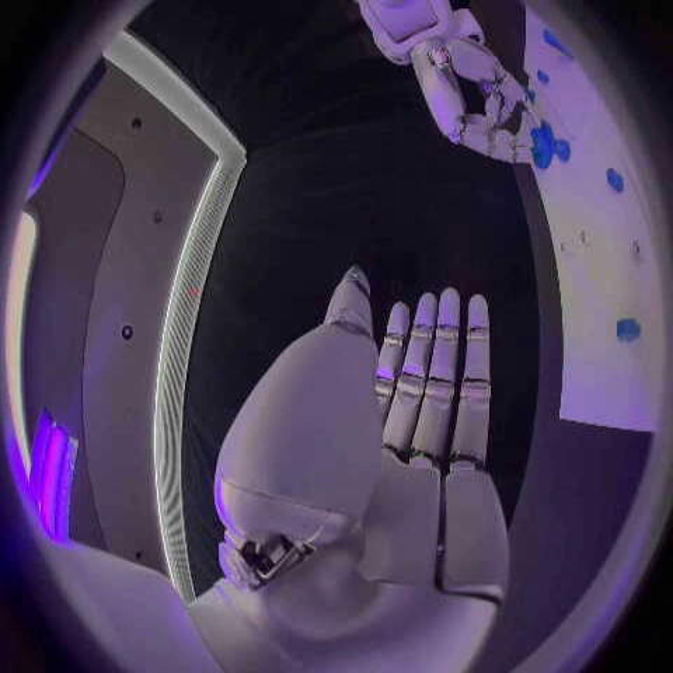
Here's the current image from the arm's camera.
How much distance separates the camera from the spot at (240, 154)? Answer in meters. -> The camera is 1.068 meters from the spot at (240, 154).
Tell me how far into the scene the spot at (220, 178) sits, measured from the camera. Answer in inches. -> It's about 39.6 inches away.
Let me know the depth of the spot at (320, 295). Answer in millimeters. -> The depth is 706 millimeters.
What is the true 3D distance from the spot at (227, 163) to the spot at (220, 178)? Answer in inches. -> Somewhere around 5.3 inches.
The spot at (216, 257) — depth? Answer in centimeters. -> About 101.0 centimeters from the camera.
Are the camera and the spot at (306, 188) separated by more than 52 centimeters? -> Yep.
